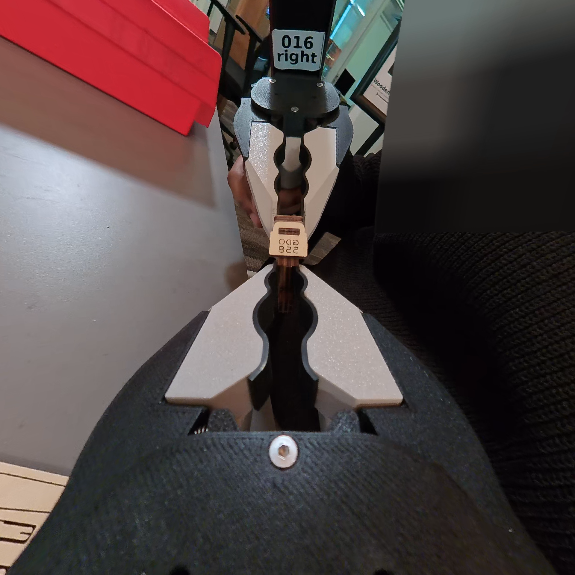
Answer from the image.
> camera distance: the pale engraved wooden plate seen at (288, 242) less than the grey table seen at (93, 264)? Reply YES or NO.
YES
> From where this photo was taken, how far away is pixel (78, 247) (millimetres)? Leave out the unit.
156
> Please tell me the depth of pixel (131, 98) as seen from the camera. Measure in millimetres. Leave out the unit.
280
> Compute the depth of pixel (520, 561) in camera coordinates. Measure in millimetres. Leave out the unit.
40
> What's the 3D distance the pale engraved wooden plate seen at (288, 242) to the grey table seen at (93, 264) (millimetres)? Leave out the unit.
131
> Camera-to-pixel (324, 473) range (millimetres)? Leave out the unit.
47
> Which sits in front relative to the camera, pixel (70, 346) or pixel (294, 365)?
pixel (70, 346)
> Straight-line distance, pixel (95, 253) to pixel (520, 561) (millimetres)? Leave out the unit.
216
